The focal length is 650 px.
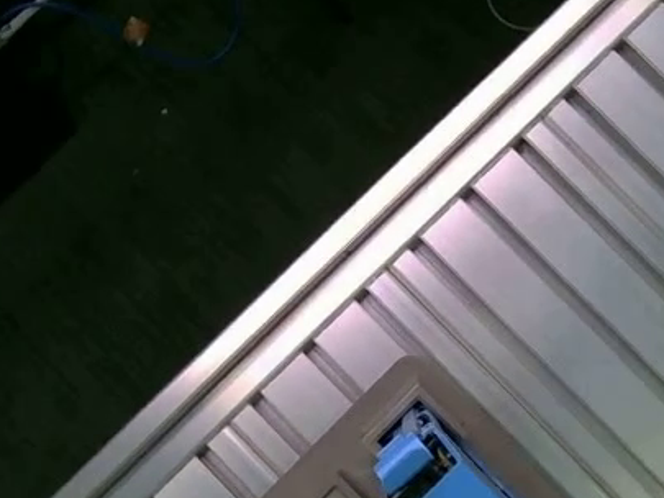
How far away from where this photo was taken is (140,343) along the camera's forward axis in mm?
1178

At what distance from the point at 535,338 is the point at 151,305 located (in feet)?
3.123

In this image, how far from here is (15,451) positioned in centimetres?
117.8

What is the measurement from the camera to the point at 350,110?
1.202 m

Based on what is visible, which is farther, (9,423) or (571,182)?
(9,423)

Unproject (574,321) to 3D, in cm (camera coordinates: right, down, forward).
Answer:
(13.0, 3.9, 33.5)

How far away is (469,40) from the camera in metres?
1.199

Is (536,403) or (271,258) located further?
(271,258)

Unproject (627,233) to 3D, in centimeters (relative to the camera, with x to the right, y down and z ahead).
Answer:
(16.0, -0.9, 33.8)

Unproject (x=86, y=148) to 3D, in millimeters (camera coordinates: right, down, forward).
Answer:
(-439, -178, 1247)

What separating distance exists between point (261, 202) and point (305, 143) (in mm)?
133

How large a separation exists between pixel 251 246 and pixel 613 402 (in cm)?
90.8

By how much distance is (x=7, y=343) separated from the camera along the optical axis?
47.52 inches

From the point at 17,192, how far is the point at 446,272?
1.100 meters

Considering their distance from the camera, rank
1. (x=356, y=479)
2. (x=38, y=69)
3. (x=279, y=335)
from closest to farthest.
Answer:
1. (x=356, y=479)
2. (x=279, y=335)
3. (x=38, y=69)

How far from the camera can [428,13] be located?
1.218 m

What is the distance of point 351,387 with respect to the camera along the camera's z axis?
0.344 meters

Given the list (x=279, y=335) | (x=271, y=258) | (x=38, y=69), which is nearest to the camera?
(x=279, y=335)

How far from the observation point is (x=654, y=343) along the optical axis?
1.076 feet

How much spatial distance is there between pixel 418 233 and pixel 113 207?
974mm

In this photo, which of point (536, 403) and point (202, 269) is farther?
point (202, 269)

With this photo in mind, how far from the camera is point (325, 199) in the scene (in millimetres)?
1180

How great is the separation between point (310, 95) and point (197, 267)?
371 mm
